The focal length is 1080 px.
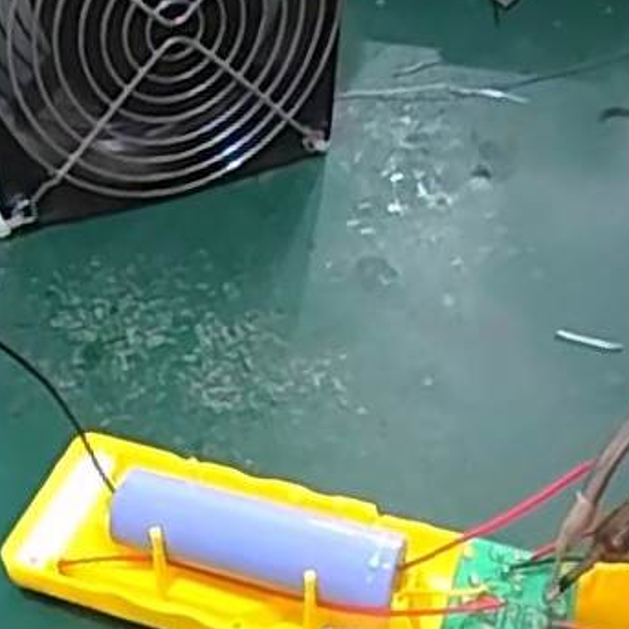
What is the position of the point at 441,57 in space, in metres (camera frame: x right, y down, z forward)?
(0.051, -0.103, 0.446)

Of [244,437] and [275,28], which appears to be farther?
[275,28]

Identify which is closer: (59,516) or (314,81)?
(59,516)

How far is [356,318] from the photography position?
33.1cm

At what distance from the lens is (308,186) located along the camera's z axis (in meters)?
0.380

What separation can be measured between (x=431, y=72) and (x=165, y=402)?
7.88 inches

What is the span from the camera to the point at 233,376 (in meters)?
0.311

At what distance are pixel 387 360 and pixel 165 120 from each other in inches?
4.22

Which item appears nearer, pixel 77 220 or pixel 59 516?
pixel 59 516

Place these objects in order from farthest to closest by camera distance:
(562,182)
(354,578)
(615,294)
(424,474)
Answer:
(562,182) > (615,294) > (424,474) > (354,578)

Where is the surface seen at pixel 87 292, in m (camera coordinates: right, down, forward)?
(-0.070, -0.007, 0.333)

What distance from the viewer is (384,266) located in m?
0.350

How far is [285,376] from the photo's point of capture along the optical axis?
1.023 ft

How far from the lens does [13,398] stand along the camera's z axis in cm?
29.8

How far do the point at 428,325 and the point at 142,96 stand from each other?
0.113m

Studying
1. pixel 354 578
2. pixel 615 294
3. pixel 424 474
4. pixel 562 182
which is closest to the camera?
pixel 354 578

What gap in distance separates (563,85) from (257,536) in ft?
0.876

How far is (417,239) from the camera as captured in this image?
36.0 cm

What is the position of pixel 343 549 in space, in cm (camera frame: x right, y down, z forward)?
(0.6, 5.1, 23.1)

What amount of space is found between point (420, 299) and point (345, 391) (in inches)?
1.86

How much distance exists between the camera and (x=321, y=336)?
323 mm

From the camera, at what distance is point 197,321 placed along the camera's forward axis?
326mm

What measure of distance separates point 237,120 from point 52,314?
0.092 m
